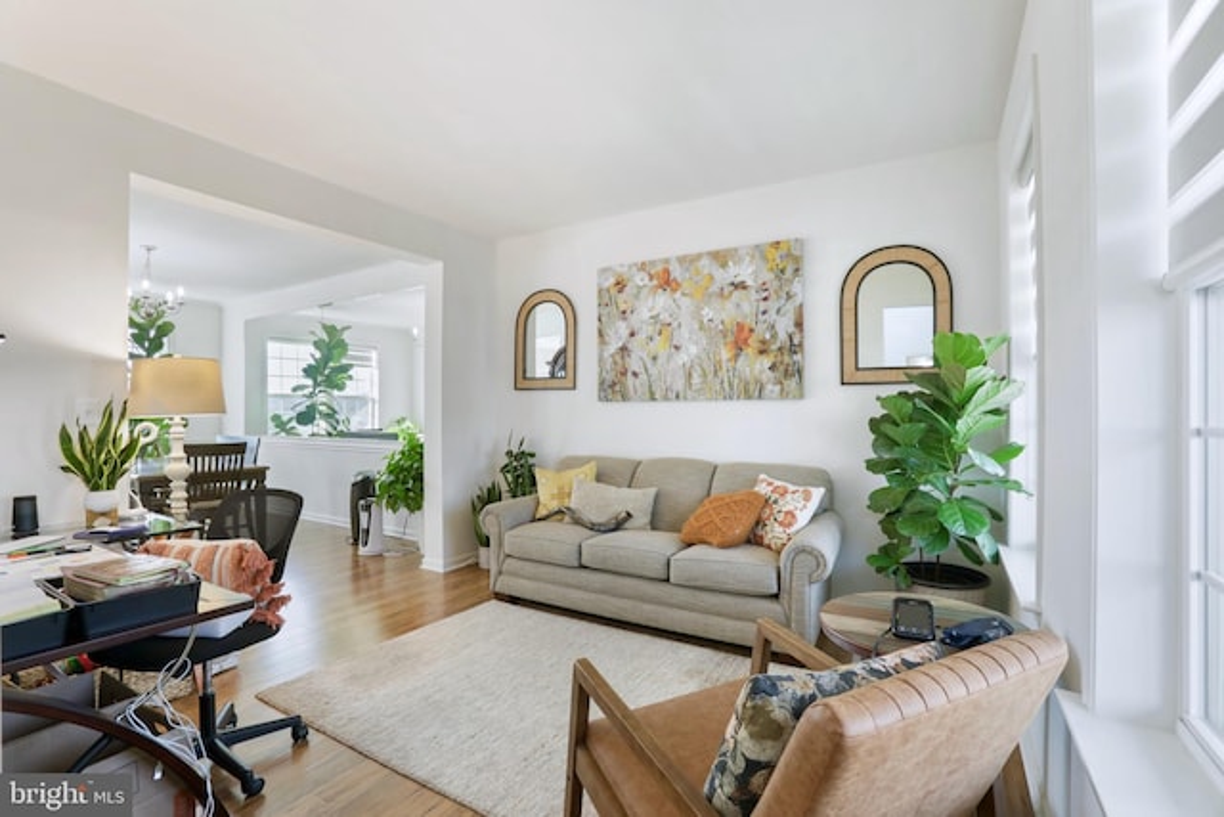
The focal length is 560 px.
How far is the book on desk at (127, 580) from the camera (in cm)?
129.9
